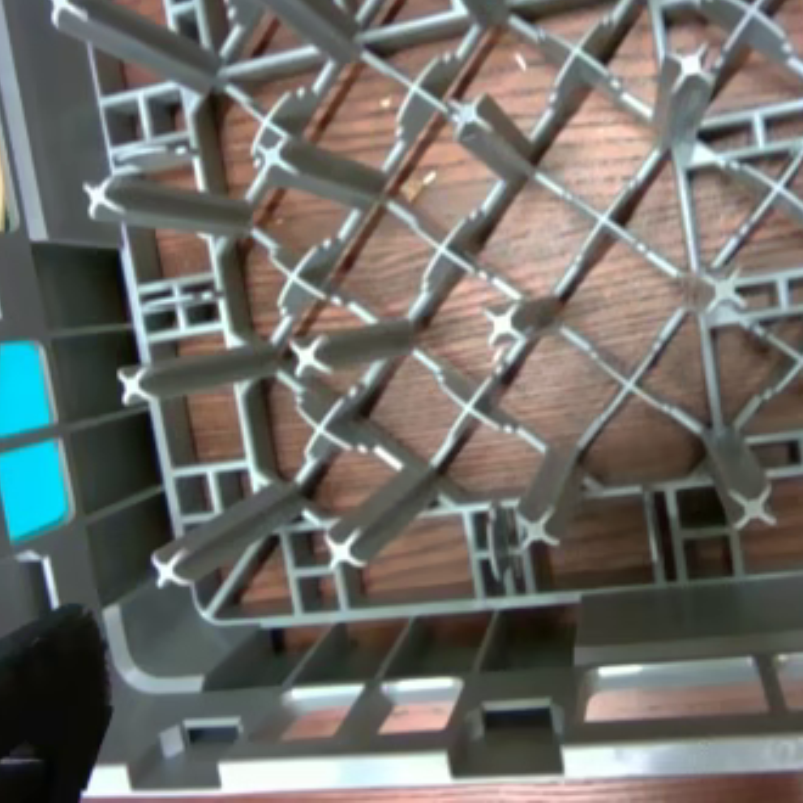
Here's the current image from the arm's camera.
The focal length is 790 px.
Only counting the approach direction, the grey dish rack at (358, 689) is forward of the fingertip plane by 11.1 cm.
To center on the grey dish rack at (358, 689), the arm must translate left.
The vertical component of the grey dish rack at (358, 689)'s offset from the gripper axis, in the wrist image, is 12.6 cm down.
